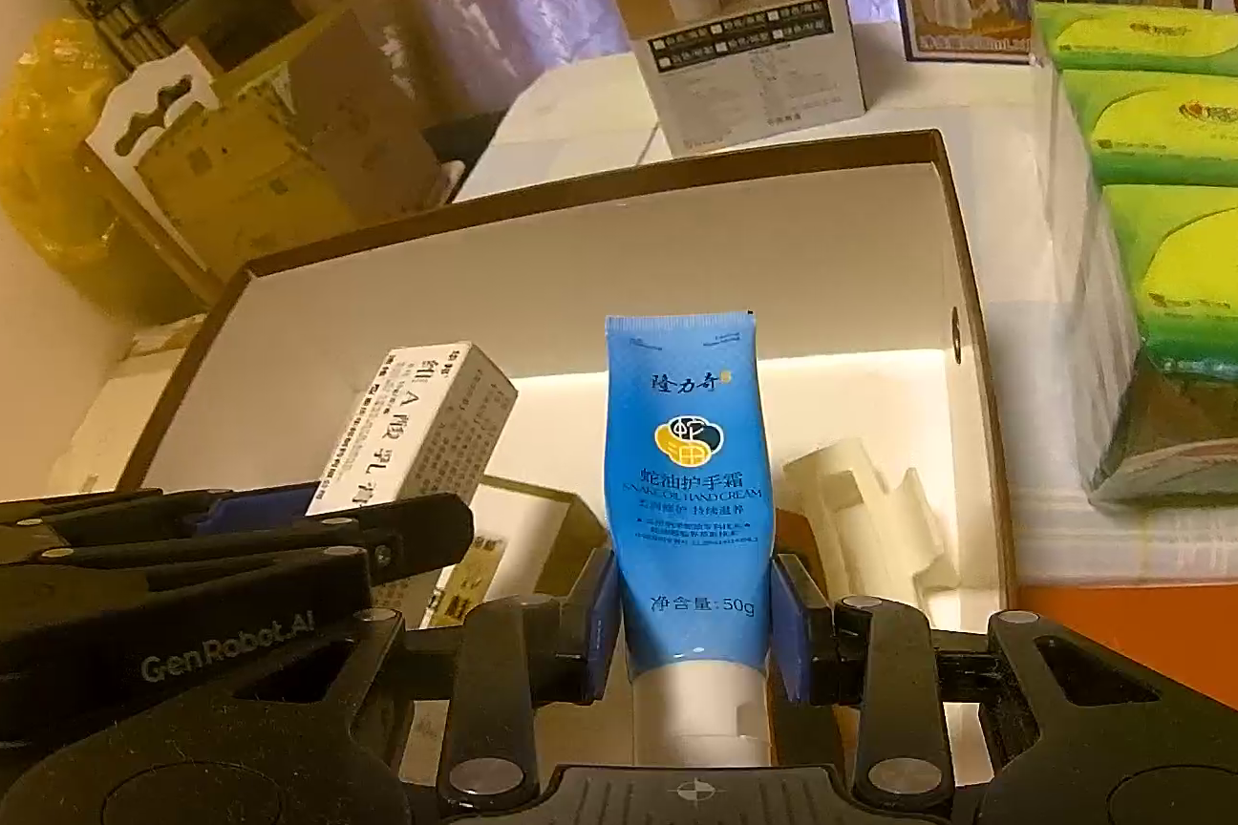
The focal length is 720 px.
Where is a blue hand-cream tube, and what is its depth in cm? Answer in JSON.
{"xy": [688, 469], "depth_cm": 16.1}
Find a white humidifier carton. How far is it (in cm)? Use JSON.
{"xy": [768, 63], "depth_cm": 40.3}
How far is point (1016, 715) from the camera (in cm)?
7.0
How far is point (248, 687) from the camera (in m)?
0.07
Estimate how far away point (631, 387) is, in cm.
17.9
